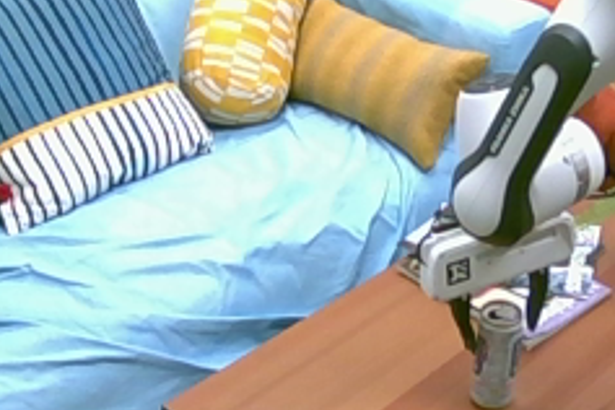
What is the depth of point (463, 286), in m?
1.225
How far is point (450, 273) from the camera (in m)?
1.209
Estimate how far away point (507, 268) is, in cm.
123.9
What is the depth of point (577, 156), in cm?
106.3
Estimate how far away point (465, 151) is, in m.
1.142
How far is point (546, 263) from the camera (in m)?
1.260
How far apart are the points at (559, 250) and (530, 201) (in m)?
0.251
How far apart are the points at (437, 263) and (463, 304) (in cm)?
8.1
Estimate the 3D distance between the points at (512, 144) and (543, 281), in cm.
33.6
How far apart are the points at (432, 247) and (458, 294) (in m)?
0.071
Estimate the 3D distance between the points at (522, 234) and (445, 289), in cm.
19.9
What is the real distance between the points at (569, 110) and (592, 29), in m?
0.075
